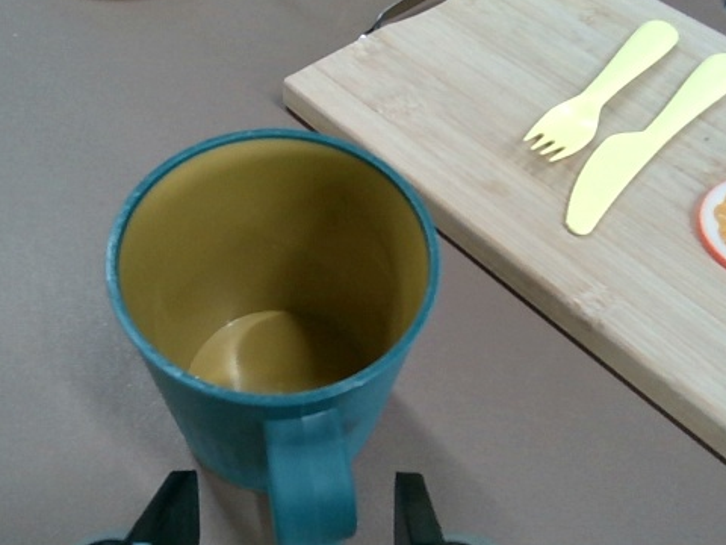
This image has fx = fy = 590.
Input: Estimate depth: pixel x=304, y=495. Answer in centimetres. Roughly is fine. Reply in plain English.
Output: The depth is 13 cm.
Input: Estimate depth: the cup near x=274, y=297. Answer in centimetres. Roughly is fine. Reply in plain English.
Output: The depth is 22 cm.
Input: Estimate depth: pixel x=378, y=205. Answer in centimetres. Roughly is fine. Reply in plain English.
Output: The depth is 17 cm.
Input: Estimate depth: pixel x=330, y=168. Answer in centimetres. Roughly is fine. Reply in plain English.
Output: The depth is 17 cm.
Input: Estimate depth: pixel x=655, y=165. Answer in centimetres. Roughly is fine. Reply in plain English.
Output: The depth is 30 cm.
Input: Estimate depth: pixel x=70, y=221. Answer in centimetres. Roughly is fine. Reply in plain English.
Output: The depth is 26 cm.
